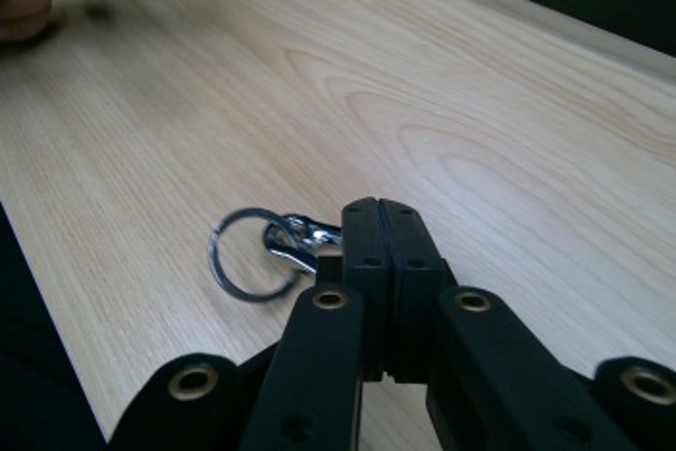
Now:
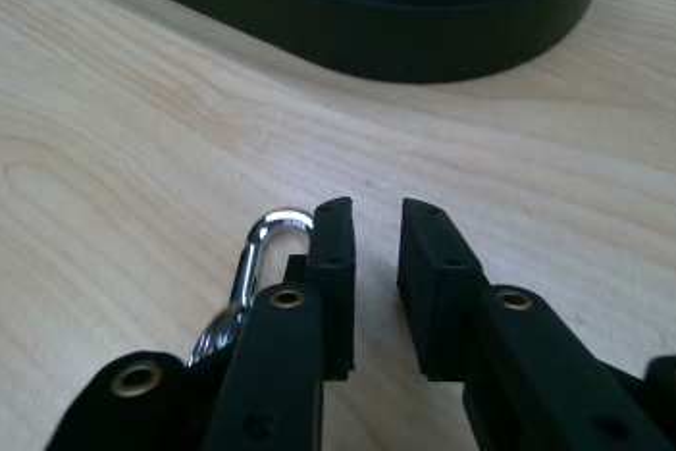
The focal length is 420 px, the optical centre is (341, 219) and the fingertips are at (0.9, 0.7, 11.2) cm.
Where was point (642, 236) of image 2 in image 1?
out of view
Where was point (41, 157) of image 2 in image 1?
[475, 152]
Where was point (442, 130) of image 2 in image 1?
out of view
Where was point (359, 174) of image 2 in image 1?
out of view
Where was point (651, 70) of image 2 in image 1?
out of view
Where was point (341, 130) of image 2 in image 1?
out of view
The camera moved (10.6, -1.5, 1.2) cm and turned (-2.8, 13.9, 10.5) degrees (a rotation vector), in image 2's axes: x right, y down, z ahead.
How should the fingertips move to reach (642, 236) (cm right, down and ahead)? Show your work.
Same point in image 1: out of view, so can't triangulate
Depth ≈ 11.8 cm
Right of the camera = (x − centre x) × depth ÷ focal length = (642 − 341) × 11.8 ÷ 420 = 8.5 cm
Down from the camera = (y − centre y) × depth ÷ focal length = (236 − 219) × 11.8 ÷ 420 = 0.5 cm
From the fingertips = (right, down, depth) − fingertips = (8.5, 0.5, 11.8) − (0.9, 0.7, 11.2) = (7.6, -0.2, 0.6) cm
Between the fingers? no
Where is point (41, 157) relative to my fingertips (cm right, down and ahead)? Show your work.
Same point in image 1: (475, 152)
Lens distortion: small
With the camera's turn undone = (475, 152) rotated by (2.8, -13.9, -10.5) degrees = (355, 121)
Shift in x = 355 − 41 = 314 px
Pixels from centre = 355 − 341 = 14 px
Depth = (focal length × move right − pixels from centre × move ahead) ÷ shift = (420 × 10.6 − 14 × 1.2) ÷ 314 = (4452 − 16.8) ÷ 314 = 4435.2 ÷ 314 = 14.1 cm
Right of the camera = (x − centre x) × depth ÷ focal length = (41 − 341) × 14.1 ÷ 420 = -10.1 cm
Down from the camera = (y − centre y) × depth ÷ focal length = (157 − 219) × 14.1 ÷ 420 = -2.1 cm
From the fingertips = (right, down, depth) − fingertips = (-10.1, -2.1, 14.1) − (0.9, 0.7, 11.2) = (-11.0, -2.8, 2.9) cm
Between the fingers? no
